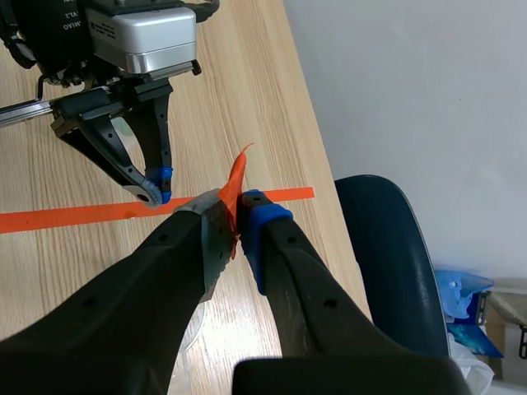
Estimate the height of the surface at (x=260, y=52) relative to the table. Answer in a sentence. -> The surface at (x=260, y=52) is 0.0 inches above the table.
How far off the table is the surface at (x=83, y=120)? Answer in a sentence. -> Measured up from the table, the surface at (x=83, y=120) is at 7.9 inches.
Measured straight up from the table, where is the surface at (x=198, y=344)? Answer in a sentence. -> Measured up from the table, the surface at (x=198, y=344) is at 0.0 inches.
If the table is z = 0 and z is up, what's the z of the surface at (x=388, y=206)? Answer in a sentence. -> Measured up from the table, the surface at (x=388, y=206) is at 2.1 inches.
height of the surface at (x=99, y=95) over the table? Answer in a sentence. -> The surface at (x=99, y=95) is 7.9 inches above the table.
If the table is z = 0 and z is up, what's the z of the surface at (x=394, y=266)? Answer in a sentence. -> Measured up from the table, the surface at (x=394, y=266) is at 1.3 inches.
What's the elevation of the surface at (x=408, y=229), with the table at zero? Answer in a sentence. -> The surface at (x=408, y=229) is 2.6 inches above the table.
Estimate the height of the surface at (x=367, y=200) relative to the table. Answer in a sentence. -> Measured up from the table, the surface at (x=367, y=200) is at 1.0 inches.
